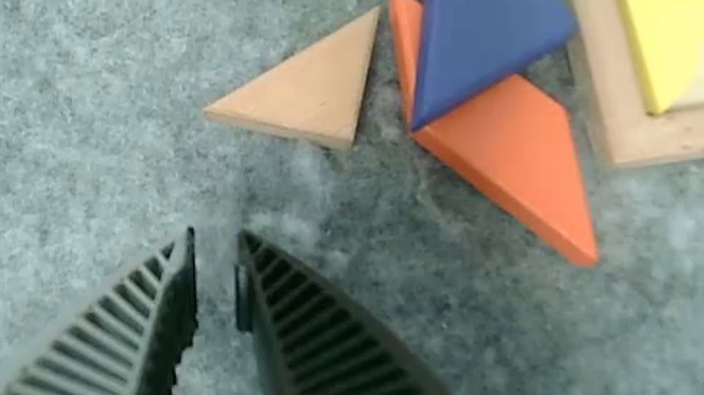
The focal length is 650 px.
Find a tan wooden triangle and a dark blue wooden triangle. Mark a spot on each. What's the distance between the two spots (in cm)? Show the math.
Tan wooden triangle: pixel (305, 90), depth ≈ 14.7 cm
Dark blue wooden triangle: pixel (476, 9), depth ≈ 14.6 cm
Difference in the image plane ≈ 4.2 cm
Depth difference = 14.7 − 14.6 = 0.1 cm
Total distance = √(difference in the image plane² + depth difference²) = √(4.2² + 0.1²) = 4.2 cm
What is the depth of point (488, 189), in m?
0.144
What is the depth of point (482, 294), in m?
0.145
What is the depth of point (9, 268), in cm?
15.4
